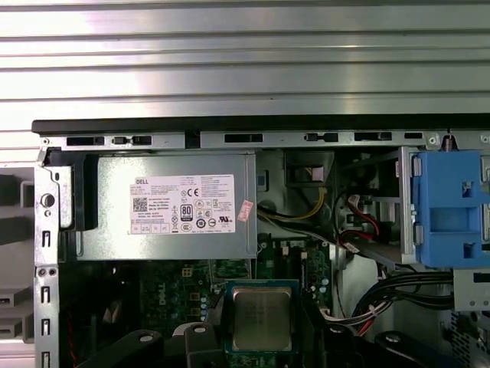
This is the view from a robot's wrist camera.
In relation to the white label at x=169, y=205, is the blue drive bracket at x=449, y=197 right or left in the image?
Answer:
right
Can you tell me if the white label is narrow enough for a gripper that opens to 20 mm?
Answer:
No
